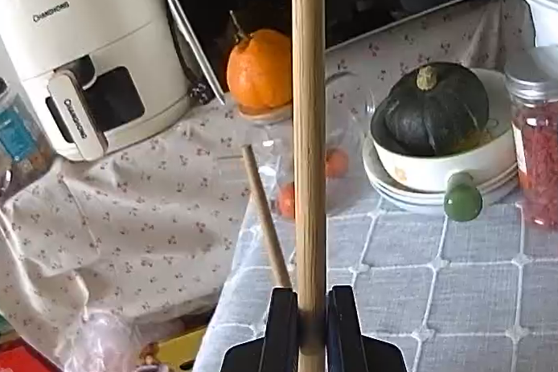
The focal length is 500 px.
Planning a pinch grasp: is the green squash narrower than the 60 mm finger gap? Return a boolean.
Answer:
false
depth from camera for the green squash
Answer:
417 mm
